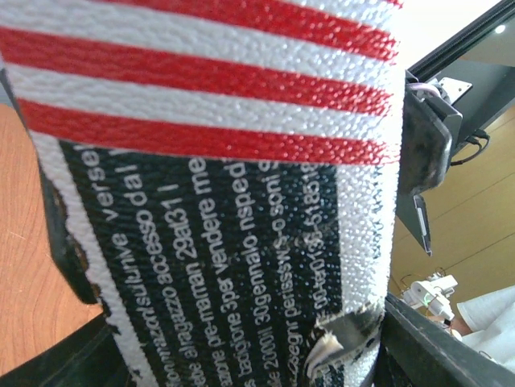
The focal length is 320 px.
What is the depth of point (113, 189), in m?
0.052
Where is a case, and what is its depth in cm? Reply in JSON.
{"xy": [224, 160], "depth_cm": 5.4}
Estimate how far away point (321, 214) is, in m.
0.060
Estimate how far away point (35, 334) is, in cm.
29.3
